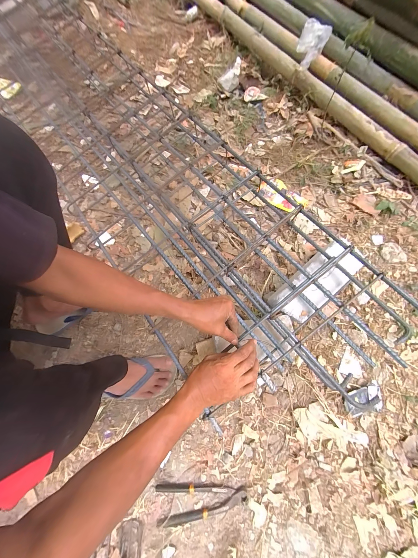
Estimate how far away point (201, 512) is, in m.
0.467
